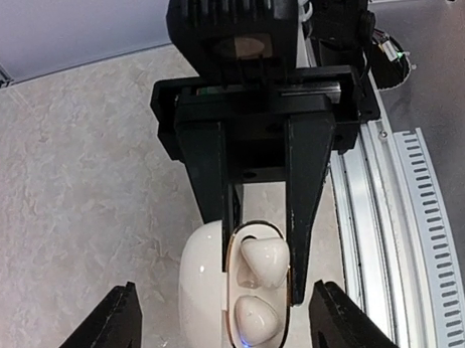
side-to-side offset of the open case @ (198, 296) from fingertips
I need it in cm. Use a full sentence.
I need to move sideways to line up with the open case @ (198, 296), and the move is 0.8 centimeters to the left.
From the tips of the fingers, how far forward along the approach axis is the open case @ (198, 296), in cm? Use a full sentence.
Along the gripper's pointing direction, the open case @ (198, 296) lies ahead of the fingertips by 0.8 centimeters.
